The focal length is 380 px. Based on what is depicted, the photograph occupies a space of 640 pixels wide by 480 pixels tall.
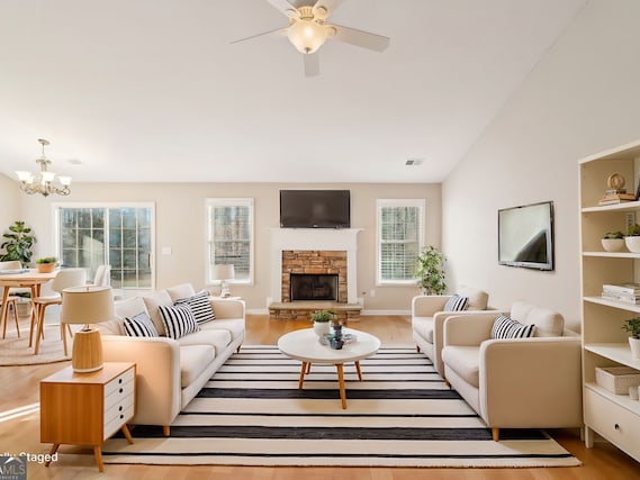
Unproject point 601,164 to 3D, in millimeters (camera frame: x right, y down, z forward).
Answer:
(1935, -519, 2650)

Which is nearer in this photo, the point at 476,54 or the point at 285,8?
the point at 285,8

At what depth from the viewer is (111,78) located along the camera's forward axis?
3939 millimetres

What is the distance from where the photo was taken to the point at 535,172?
152 inches

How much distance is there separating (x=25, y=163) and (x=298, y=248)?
4606mm

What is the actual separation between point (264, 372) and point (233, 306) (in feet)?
3.36

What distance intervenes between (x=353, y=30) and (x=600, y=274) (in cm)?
234

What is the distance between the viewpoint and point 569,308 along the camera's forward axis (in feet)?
11.0

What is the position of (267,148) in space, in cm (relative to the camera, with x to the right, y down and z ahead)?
(-77, -132, 550)

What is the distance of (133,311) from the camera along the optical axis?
3290mm

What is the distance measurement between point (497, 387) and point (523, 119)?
9.25 feet

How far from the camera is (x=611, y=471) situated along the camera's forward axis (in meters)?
2.32

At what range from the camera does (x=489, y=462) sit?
2410mm

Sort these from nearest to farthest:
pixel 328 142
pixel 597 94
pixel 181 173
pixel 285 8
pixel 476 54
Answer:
pixel 285 8 < pixel 597 94 < pixel 476 54 < pixel 328 142 < pixel 181 173

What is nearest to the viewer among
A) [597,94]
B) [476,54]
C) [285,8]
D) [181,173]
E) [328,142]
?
[285,8]

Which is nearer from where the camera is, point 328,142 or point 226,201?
point 328,142

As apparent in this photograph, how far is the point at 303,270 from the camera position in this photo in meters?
6.79

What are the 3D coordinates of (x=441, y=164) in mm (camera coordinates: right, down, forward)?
(1910, -1187, 6027)

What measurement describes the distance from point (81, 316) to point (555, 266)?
389 cm

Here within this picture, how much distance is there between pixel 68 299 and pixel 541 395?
3.25 m

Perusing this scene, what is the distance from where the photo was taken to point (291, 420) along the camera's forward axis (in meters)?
2.91

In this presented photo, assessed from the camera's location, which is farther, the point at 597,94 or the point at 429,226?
the point at 429,226

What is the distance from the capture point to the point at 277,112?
458 cm
